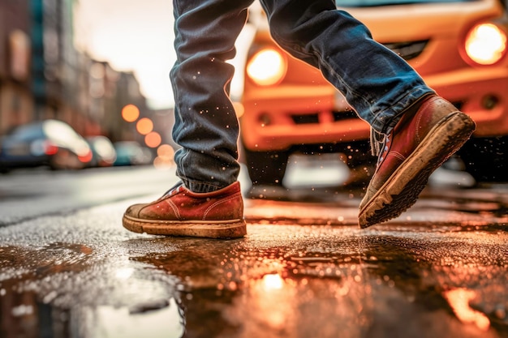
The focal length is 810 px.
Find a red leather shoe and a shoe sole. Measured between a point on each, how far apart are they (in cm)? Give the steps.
Red leather shoe: at (412, 158), depth ~ 155.7 cm
Shoe sole: at (187, 228), depth ~ 168.0 cm
Offset in the image plane ~ 46.7 cm
Depth offset = 168.0 - 155.7 = 12.3 cm
Distance = sqrt(offset in the image plane**2 + depth offset**2) = sqrt(46.7**2 + 12.3**2) = 48.3 cm
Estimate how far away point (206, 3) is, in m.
1.646
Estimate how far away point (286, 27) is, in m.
1.681
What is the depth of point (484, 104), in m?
2.438
